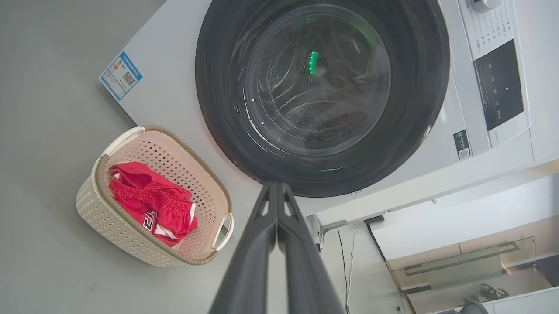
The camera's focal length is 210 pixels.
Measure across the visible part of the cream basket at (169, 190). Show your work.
Physical size ≈ 23.4 cm
Opposite edges: (123, 249), (197, 156)
Size in pixels = √((197 − 123)² + (249 − 156)²) = 119 px
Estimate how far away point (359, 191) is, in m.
0.51
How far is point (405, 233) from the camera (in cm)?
307.9
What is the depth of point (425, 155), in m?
0.45
